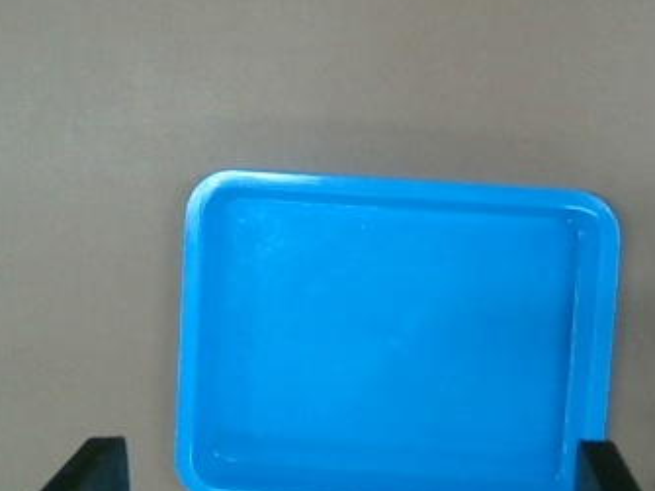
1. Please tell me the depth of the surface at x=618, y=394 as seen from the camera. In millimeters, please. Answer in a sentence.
Looking through the camera, the surface at x=618, y=394 is about 604 millimeters away.
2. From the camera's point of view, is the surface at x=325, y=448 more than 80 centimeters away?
No.
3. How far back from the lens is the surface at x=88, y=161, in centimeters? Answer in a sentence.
The range from the camera to the surface at x=88, y=161 is 62.7 centimeters.
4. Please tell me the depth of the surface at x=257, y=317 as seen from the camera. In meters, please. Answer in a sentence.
In this image, the depth of the surface at x=257, y=317 is roughly 0.625 meters.
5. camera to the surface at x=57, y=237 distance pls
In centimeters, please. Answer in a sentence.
From the viewpoint of this photo, the surface at x=57, y=237 is 63.7 centimeters away.
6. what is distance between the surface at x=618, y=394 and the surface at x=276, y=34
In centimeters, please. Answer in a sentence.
The surface at x=618, y=394 and the surface at x=276, y=34 are 40.0 centimeters apart.
